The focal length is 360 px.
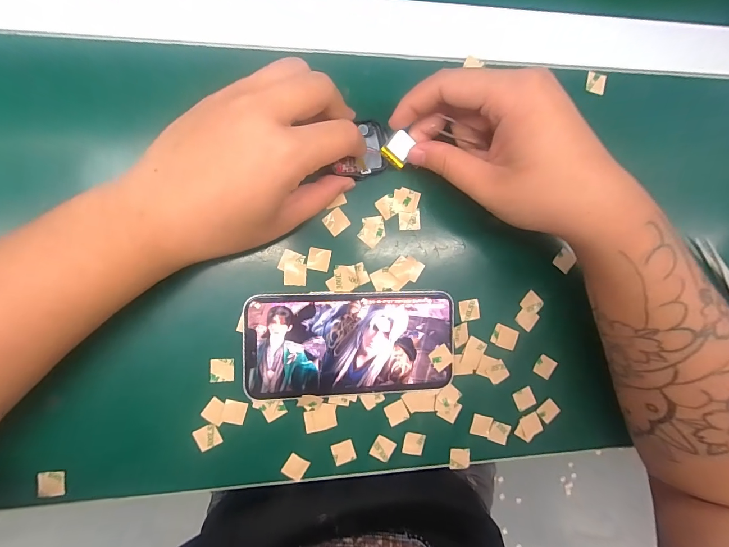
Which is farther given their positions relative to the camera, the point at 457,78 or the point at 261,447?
the point at 261,447

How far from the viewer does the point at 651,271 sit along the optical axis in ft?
0.655

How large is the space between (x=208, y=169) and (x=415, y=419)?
0.706 feet

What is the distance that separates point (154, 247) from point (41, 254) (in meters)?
0.051

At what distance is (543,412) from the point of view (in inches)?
11.15

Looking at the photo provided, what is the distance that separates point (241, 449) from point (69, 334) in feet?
0.421

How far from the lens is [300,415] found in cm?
25.0

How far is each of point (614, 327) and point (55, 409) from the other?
36.4cm

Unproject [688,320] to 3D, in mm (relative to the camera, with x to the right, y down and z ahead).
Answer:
(183, 26, 208)

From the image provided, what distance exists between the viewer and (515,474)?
1.149 metres

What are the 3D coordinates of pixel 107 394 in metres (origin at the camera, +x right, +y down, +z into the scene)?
(-0.171, 0.080, 0.234)

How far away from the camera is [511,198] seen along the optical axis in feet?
0.659

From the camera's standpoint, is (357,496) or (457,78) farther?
(357,496)

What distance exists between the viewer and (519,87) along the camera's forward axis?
17.8 cm

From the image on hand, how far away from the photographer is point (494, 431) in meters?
0.276

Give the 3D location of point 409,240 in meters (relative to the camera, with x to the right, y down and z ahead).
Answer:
(0.032, -0.024, 0.259)

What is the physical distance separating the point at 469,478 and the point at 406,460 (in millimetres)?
252

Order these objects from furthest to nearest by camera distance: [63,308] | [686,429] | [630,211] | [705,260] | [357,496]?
[357,496], [705,260], [686,429], [630,211], [63,308]

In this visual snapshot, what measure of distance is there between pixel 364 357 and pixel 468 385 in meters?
0.086

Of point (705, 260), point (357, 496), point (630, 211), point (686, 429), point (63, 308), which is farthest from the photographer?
point (357, 496)

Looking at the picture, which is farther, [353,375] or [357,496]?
[357,496]

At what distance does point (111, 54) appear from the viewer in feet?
1.307

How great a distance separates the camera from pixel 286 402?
0.815ft
